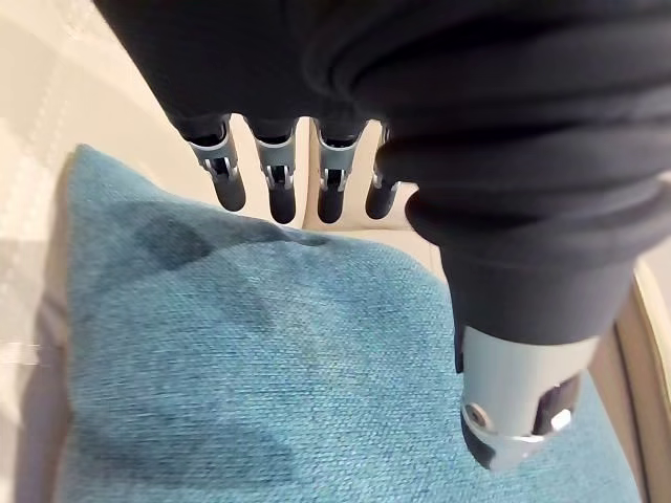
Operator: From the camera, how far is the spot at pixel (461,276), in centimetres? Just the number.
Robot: 6.6
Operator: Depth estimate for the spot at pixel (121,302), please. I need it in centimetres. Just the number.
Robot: 13.7
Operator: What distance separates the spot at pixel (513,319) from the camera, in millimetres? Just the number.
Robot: 62
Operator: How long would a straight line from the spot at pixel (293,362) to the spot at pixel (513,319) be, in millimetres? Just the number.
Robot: 95
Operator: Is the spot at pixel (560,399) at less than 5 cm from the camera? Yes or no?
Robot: no
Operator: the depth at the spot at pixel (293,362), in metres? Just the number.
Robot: 0.134
